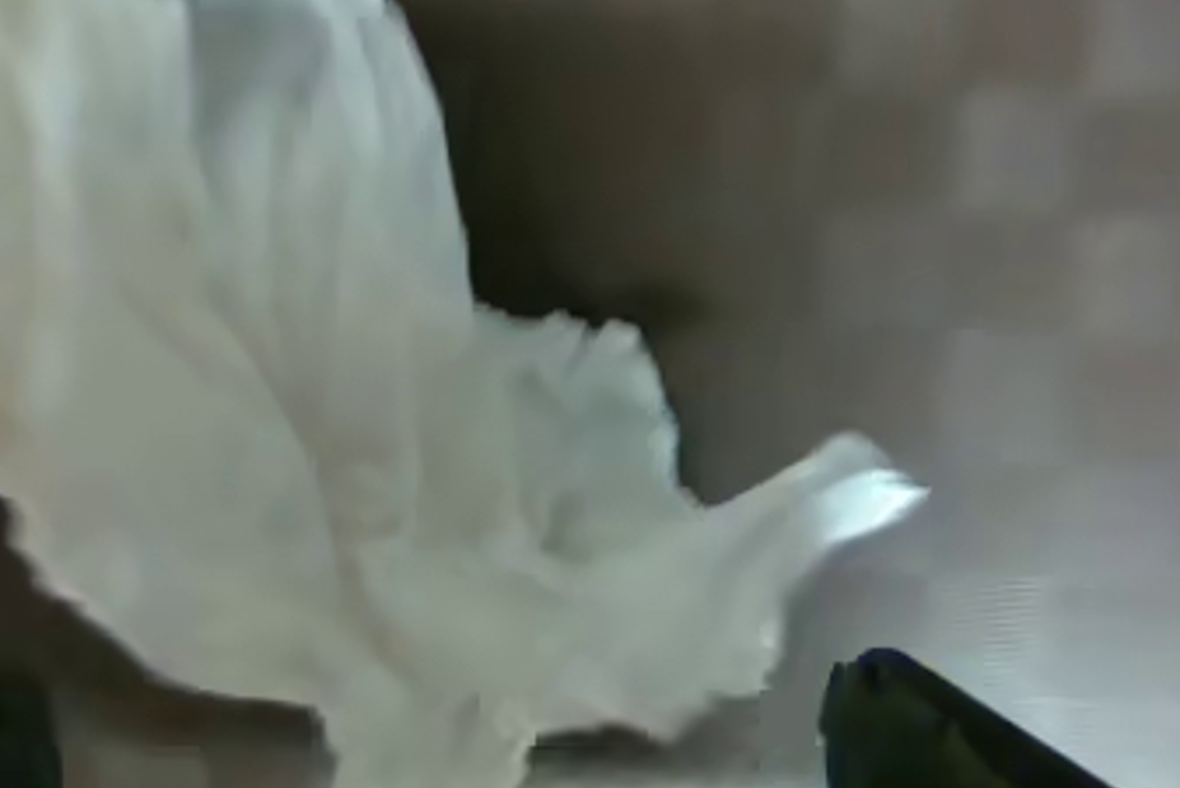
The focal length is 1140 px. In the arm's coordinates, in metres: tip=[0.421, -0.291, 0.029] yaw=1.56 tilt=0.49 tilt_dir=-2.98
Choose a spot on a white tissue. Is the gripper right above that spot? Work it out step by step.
White tissue: at (327, 467)
Where the gripper would land: (418, 716)
Gap right in the picture ~ -0.007 m
Gap up in the picture ~ 0.021 m
Picture right, in the arm's axes = (cos(yaw), sin(yaw)) = (cos(1.56), sin(1.56)) = (0.011, 1.000)
Picture up, in the arm's axes = (-sin(yaw), cos(yaw)) = (-1.000, 0.011)
Move = gap right * picture right + gap up * picture up = -0.007 * (0.011, 1.000) + 0.021 * (-1.000, 0.011) = (-0.021, -0.007) m
New position = tip + move = (0.421, -0.291) + (-0.021, -0.007) = (0.400, -0.298) m
Length of the move = sqrt((-0.021)**2 + (-0.007)**2) = 0.022 m
Lined up (within 0.02 m)? 0.022 >= 0.02, so no
